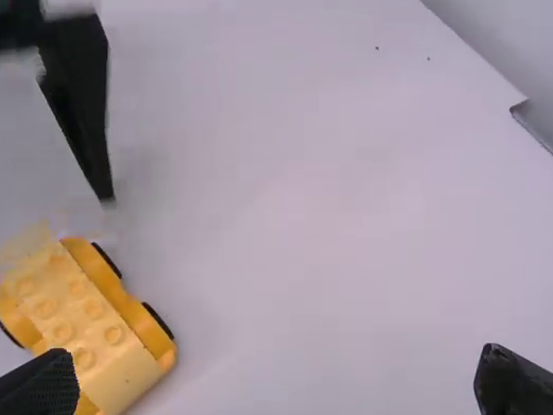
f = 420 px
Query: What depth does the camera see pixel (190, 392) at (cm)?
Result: 21.9 cm.
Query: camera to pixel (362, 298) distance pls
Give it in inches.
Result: Roughly 10.1 in.
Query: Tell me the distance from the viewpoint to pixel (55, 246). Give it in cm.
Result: I'd estimate 21.5 cm.
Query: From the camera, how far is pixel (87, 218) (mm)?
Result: Somewhere near 264 mm.
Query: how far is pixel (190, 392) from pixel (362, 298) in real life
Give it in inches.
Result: My estimate is 4.5 in.
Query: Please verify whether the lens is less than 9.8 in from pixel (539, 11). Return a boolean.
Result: False
